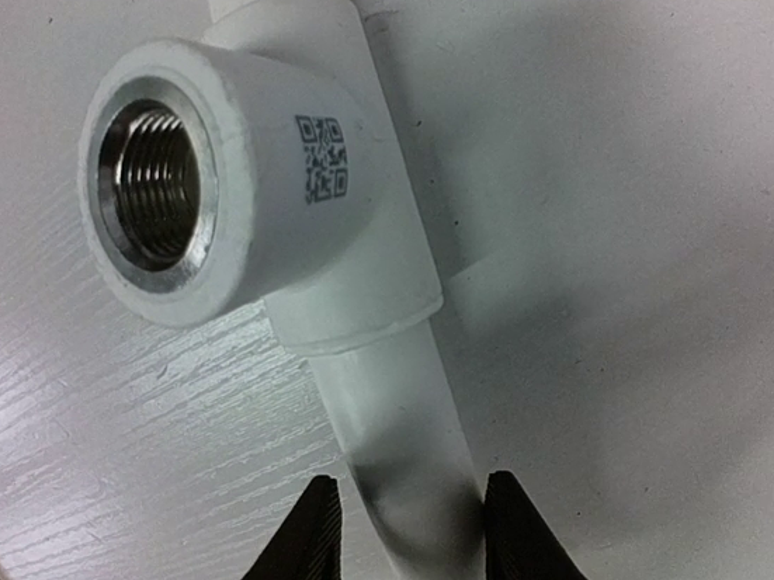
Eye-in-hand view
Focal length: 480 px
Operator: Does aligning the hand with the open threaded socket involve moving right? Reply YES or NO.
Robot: NO.
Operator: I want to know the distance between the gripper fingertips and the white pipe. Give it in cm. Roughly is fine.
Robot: 2 centimeters.
